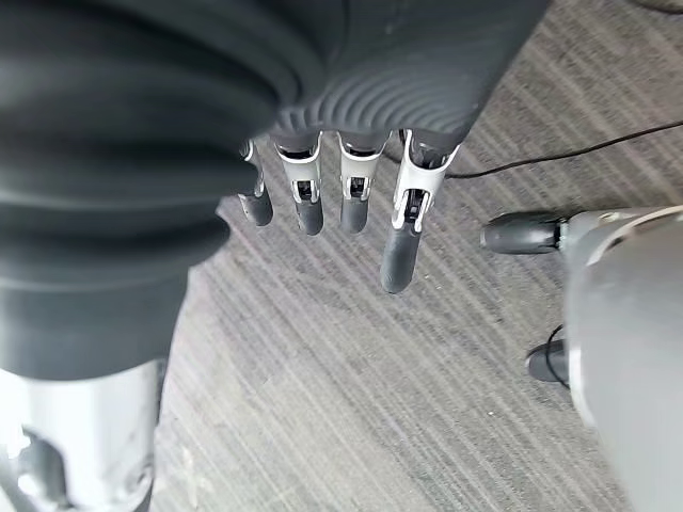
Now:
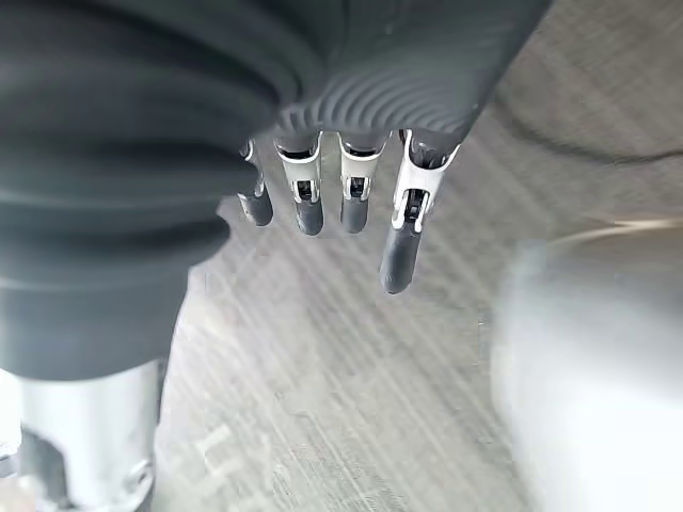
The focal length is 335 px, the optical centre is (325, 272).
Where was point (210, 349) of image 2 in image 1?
hidden
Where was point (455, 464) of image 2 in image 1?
[356, 451]
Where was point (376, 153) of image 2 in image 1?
on the gripper
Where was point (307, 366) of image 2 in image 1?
[222, 376]
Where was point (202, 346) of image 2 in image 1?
hidden
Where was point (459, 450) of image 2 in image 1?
[358, 438]
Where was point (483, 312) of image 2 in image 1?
[367, 310]
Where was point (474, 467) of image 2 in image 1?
[371, 451]
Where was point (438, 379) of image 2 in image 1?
[336, 374]
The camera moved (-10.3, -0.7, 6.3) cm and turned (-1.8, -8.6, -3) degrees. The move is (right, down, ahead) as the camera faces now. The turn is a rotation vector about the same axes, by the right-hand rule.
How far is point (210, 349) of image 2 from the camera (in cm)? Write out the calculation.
Same point in image 1: hidden, so can't triangulate
Depth by eye ≈ 112.1 cm
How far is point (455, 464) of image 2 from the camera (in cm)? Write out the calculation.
Same point in image 1: (356, 451)
Lens distortion: small
With the camera's turn undone = (356, 451) rotated by (1.8, 8.6, 3) degrees = (398, 444)
Shift in x = 398 - 455 = -57 px
Pixels from centre = 398 - 325 = 73 px
Depth = (focal length * move right - pixels from centre * move ahead) / shift = (335 * (-10.3) - 73 * 6.3) / (-57) = (-3450.5 - 459.9) / (-57) = -3910.4 / (-57) = 68.6 cm
